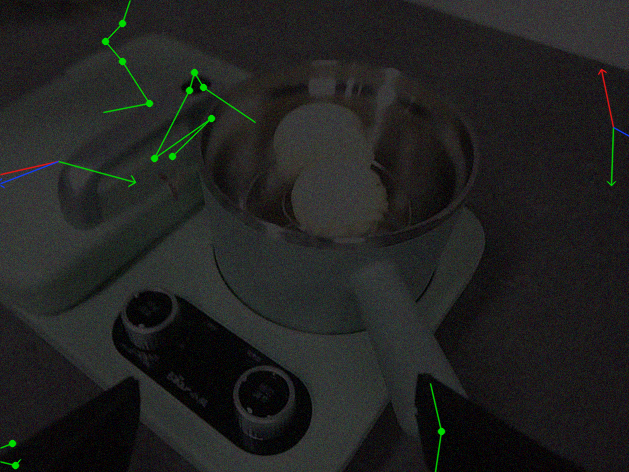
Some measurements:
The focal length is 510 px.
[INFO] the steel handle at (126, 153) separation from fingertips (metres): 0.229
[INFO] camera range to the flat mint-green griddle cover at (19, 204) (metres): 0.326
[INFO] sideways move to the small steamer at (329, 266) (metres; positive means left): -0.026
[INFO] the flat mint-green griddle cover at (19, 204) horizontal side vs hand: left
